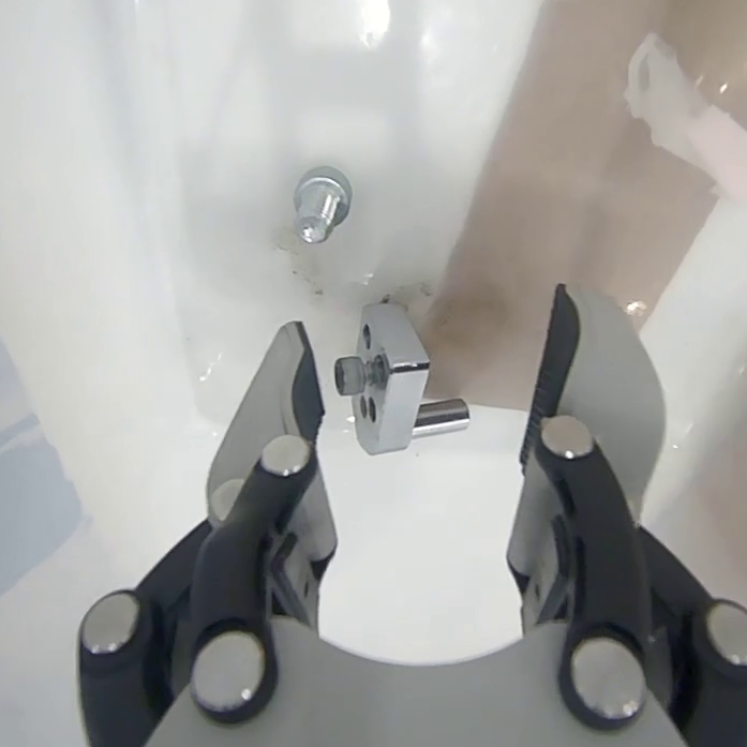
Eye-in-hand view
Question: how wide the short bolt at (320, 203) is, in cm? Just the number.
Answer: 1.3

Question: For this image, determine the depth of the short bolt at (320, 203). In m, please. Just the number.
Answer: 0.121

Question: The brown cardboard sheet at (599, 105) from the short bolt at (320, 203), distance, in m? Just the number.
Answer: 0.067

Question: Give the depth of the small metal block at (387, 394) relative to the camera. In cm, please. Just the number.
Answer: 12.7

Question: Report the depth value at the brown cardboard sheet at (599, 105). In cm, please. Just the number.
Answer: 11.6

